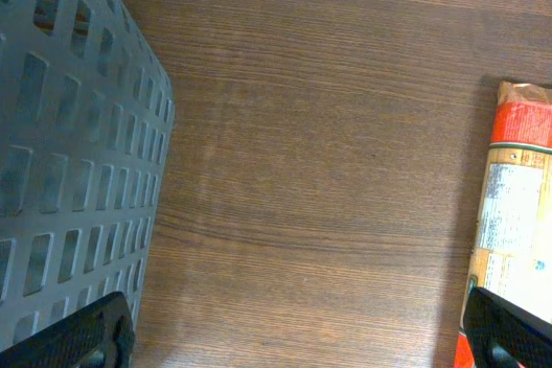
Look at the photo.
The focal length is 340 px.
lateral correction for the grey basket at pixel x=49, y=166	left
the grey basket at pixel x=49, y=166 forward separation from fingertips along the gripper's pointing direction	8.5 cm
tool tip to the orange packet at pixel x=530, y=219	29.7 cm
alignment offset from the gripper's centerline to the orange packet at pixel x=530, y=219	right by 20.9 cm, down by 8.7 cm
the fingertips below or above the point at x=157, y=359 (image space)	above
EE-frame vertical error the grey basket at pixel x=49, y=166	up by 0.8 cm
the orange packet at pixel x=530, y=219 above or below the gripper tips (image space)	above
